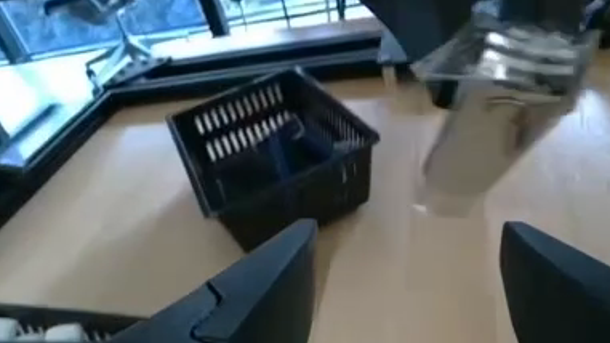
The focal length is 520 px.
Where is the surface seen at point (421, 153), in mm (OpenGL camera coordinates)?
(87, 14, -376)

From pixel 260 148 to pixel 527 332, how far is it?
341mm

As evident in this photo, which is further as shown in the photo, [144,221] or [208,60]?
[208,60]

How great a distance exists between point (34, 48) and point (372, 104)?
11.429 feet

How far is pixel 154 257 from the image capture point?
359mm

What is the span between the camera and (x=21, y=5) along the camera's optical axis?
3207 mm

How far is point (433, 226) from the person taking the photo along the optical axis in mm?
312

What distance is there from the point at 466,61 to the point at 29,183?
18.19 inches

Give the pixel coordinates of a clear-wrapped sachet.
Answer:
[493,100]

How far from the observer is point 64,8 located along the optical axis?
9.463 feet

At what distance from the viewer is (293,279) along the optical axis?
0.277 ft

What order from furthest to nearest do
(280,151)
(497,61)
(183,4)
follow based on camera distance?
(183,4)
(280,151)
(497,61)

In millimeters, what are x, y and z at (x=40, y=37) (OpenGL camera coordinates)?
(-1607, 825, -3320)

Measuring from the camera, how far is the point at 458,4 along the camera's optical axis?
3.94 inches

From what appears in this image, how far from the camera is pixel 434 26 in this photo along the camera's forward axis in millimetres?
102

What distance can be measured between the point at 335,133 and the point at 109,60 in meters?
3.14

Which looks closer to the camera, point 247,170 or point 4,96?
point 247,170

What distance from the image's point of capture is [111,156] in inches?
19.49
